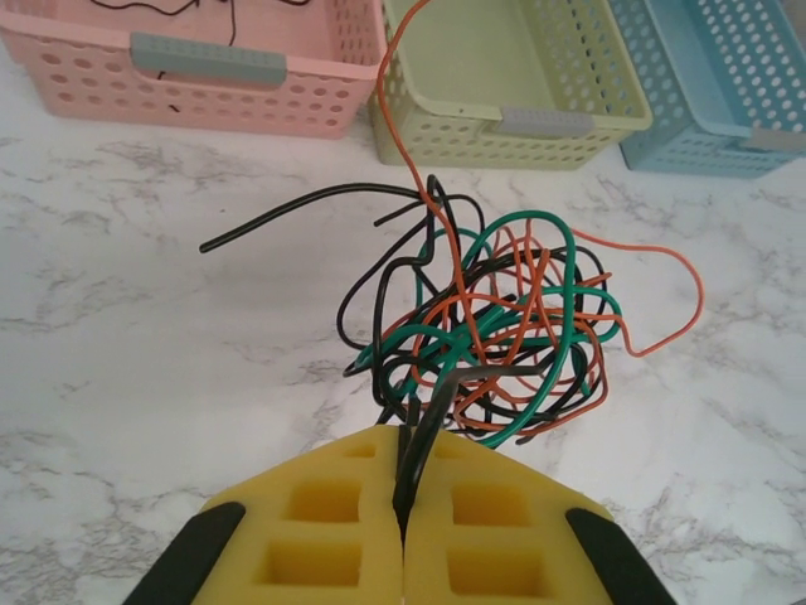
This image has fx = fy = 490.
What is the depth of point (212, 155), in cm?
33.5
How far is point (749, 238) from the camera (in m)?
0.505
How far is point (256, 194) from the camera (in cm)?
33.7
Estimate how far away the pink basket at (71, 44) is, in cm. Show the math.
Physical size: about 19.4 cm
Opposite edges: (27, 69), (377, 69)
Size in the image = 377 - 27 = 350 px
Distance = focal length * physical size / size in the image = 490 * 19.4 / 350 = 27.2 cm
